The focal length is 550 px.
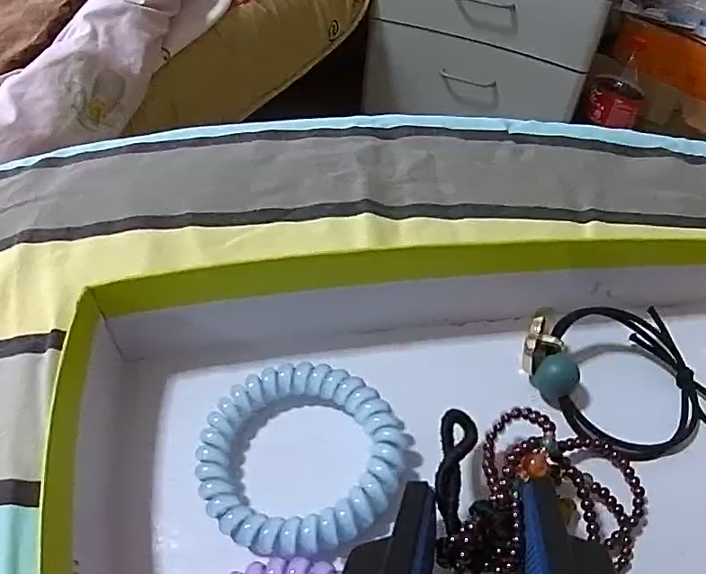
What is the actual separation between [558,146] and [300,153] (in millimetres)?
118

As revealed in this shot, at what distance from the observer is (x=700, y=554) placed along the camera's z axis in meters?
0.118

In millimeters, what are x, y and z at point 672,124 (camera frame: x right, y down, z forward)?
(611, -345, 935)

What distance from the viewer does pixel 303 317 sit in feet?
0.515

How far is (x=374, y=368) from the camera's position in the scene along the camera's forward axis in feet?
0.520

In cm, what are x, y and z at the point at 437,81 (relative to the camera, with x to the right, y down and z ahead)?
(13.5, -36.6, 92.7)

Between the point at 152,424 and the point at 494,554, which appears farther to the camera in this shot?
the point at 152,424

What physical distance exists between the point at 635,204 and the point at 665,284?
6.5cm

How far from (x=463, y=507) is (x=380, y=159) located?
0.479 feet

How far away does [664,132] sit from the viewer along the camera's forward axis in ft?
3.120

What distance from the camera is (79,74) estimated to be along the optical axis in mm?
425

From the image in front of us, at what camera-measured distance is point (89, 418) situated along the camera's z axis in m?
0.130

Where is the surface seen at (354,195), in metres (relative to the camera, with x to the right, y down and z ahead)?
(0.000, -0.035, 0.211)

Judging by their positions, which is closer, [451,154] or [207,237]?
[207,237]

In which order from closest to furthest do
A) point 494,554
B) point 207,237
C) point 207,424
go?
1. point 494,554
2. point 207,424
3. point 207,237

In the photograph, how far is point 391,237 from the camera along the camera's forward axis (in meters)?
0.198

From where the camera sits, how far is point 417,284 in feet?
0.511

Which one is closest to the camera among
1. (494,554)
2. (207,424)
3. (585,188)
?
(494,554)

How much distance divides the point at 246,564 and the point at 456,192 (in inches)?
6.17

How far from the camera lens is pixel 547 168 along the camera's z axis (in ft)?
0.756

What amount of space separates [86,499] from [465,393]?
10.7cm

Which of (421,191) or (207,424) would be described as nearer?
(207,424)

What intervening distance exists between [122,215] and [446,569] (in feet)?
0.560
